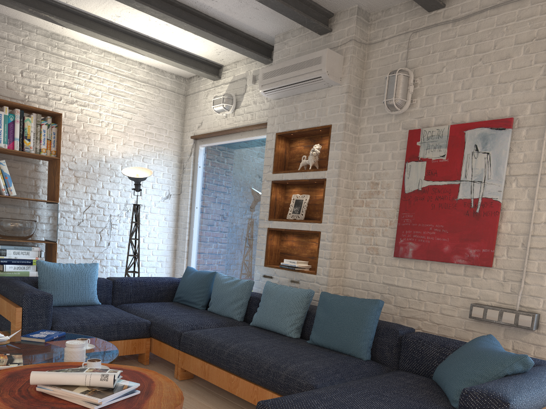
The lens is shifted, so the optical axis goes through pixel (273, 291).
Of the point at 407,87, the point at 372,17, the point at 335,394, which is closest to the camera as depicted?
the point at 335,394

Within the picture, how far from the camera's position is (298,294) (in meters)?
3.62

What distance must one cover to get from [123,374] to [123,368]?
107 millimetres

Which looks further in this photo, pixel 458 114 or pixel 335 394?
pixel 458 114

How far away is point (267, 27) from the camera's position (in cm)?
418

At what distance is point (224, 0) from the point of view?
376 centimetres

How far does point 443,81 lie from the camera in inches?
130

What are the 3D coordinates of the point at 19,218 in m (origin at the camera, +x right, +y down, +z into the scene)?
(-2.59, -0.75, 4.75)

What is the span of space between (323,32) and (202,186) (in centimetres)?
241

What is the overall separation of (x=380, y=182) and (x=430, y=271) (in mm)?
833

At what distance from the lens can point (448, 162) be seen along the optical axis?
3246mm

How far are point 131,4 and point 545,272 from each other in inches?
142

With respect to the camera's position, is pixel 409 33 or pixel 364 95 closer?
pixel 409 33

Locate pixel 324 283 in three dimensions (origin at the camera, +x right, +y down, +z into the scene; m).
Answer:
(0.43, -0.06, 3.91)

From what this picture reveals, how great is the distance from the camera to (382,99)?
3676 mm

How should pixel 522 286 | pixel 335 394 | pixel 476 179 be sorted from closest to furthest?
1. pixel 335 394
2. pixel 522 286
3. pixel 476 179

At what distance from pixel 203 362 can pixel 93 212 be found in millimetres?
2784

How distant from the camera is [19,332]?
9.95ft

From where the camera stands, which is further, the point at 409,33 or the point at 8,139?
the point at 8,139

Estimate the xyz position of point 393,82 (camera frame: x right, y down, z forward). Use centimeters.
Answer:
(89, -153, 341)

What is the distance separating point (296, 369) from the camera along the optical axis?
2.76m

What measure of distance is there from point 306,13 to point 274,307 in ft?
7.70

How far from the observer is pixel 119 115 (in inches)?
208
